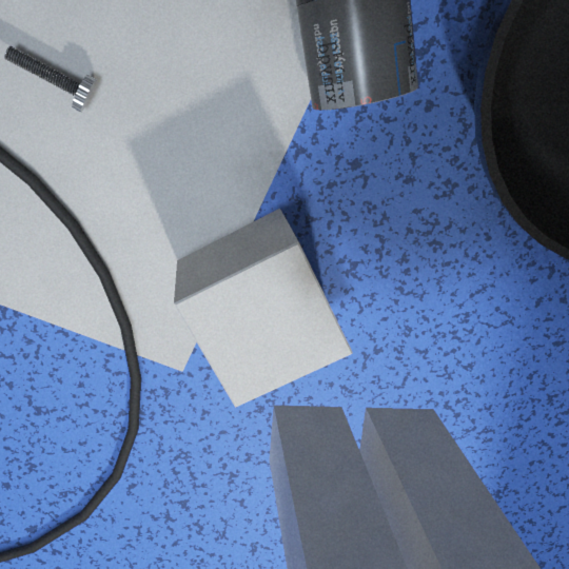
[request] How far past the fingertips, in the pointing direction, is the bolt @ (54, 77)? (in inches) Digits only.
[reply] 4.2
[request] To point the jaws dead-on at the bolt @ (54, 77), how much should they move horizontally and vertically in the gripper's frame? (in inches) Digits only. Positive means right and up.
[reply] -3.0, 2.5
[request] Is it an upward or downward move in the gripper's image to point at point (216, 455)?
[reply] down
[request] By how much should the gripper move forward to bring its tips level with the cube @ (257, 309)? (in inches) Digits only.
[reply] 2.9
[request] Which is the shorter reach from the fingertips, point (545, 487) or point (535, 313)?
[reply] point (535, 313)
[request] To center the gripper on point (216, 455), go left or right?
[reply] left
